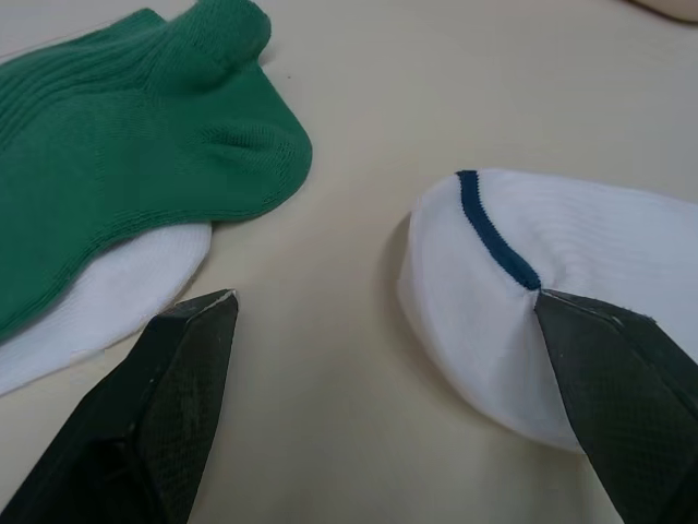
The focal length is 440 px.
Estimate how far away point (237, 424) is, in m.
0.089
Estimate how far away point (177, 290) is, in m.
0.104
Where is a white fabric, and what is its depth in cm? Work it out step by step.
Position in the image: (129, 283)
Edge pixels: (78, 277), (127, 336)
Apparent size = sqrt((127 - 78)**2 + (336 - 277)**2) = 77 px
Physical size ~ 1.7 cm
Depth = focal length * physical size / apparent size = 440 * 1.7 / 77 = 9.7 cm
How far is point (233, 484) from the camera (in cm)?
8.3
